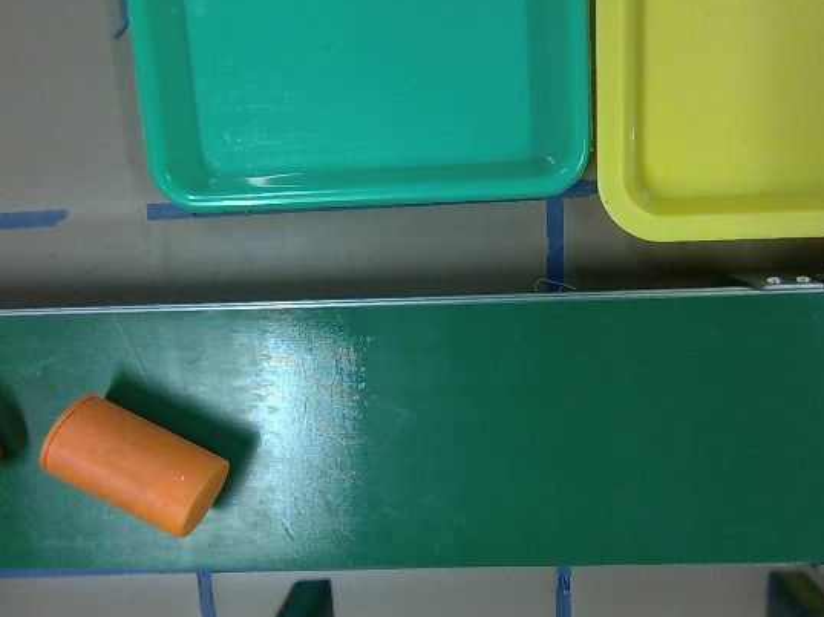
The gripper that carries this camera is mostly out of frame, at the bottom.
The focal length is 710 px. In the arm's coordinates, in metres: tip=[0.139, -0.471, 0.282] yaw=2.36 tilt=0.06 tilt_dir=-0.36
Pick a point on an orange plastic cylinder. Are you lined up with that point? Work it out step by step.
Orange plastic cylinder: pixel (117, 457)
Where the gripper would land: (538, 388)
Offset right in the picture ≈ -0.218 m
Offset up in the picture ≈ -0.026 m
Picture right, in the arm's axes = (cos(yaw), sin(yaw)) = (cos(2.36), sin(2.36)) = (-0.710, 0.704)
Picture up, in the arm's axes = (-sin(yaw), cos(yaw)) = (-0.704, -0.710)
Move = offset right × picture right + offset up × picture up = -0.218 × (-0.710, 0.704) + (-0.026) × (-0.704, -0.710) = (0.173, -0.135) m
Goal = tip + move = (0.139, -0.471) + (0.173, -0.135) = (0.312, -0.606) m
Distance to move = √(0.173² + (-0.135)²) = 0.219 m
Lined up (within 0.02 m)? 0.219 ≥ 0.02, so no
